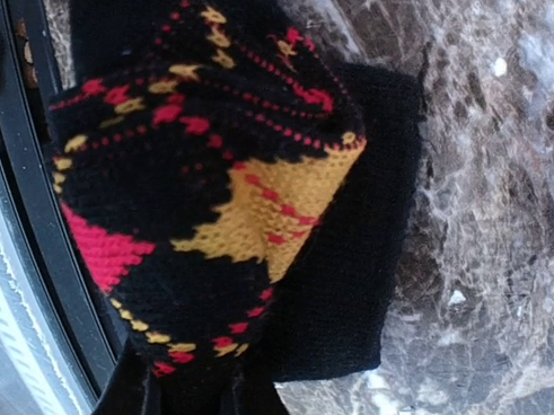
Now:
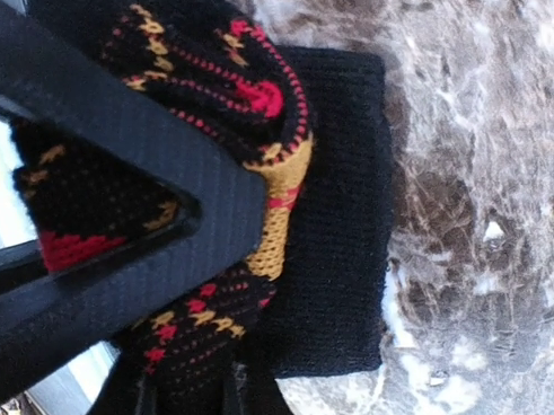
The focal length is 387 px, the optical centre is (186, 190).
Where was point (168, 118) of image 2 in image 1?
moved
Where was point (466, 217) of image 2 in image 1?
[435, 286]
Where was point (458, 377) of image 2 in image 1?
[423, 410]
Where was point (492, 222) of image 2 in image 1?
[456, 291]
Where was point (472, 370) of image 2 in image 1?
[435, 404]
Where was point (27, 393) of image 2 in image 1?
out of view
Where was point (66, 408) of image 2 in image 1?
out of view
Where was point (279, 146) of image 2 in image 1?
moved
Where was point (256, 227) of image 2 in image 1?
moved
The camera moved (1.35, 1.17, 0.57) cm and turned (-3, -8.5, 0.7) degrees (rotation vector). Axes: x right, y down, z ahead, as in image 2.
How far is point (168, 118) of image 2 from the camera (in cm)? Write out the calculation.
In image 1: it moved, so can't triangulate
Estimated depth: about 5.1 cm
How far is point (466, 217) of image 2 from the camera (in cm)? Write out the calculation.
In image 1: (435, 286)
Lens distortion: too large to triangulate
Estimated depth: about 5.5 cm
